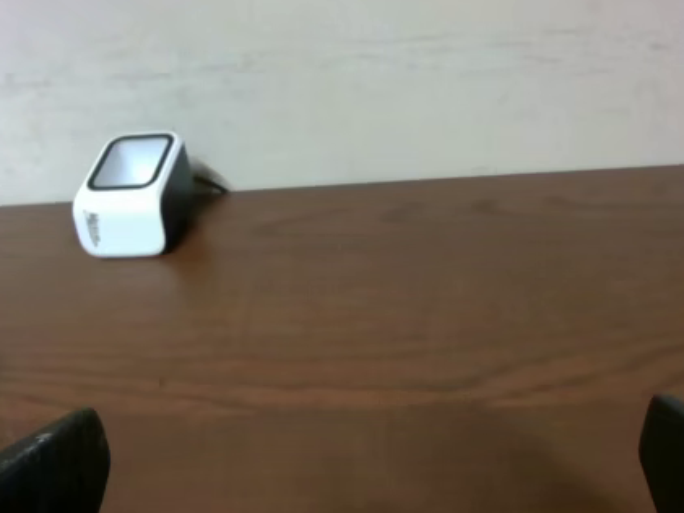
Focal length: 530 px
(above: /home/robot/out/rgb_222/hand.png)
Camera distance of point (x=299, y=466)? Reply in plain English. Close to 0.28 m.
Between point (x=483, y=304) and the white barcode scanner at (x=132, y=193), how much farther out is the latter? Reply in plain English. The white barcode scanner at (x=132, y=193) sits 0.09 m further back.
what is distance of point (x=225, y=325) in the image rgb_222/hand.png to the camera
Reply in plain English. Maybe 0.40 m.
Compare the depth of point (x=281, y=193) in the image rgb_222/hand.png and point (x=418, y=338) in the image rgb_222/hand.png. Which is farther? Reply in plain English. My answer is point (x=281, y=193) in the image rgb_222/hand.png.
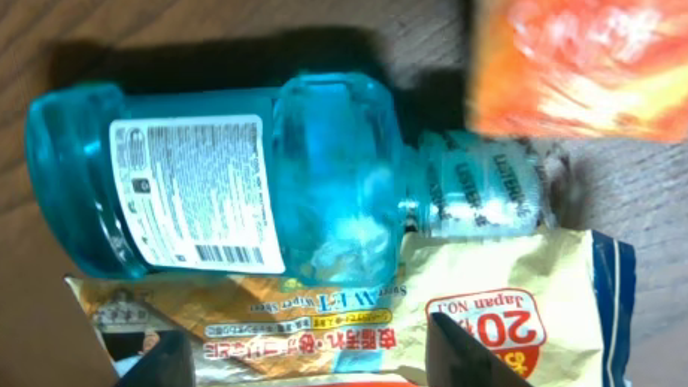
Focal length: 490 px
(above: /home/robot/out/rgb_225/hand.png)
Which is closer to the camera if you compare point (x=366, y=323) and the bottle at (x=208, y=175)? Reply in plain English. Should be the bottle at (x=208, y=175).
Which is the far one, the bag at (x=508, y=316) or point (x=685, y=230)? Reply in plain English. Farther: point (x=685, y=230)
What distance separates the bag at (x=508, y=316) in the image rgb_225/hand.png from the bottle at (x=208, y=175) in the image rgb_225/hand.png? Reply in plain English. I'd say 0.10 m.
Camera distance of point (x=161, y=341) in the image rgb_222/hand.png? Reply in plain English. The depth is 0.39 m.
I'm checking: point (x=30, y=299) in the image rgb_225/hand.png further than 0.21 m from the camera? Yes.
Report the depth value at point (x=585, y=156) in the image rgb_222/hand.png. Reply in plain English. 0.57 m from the camera.
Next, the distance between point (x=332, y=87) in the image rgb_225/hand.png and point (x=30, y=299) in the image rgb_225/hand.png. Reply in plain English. Just about 0.24 m.
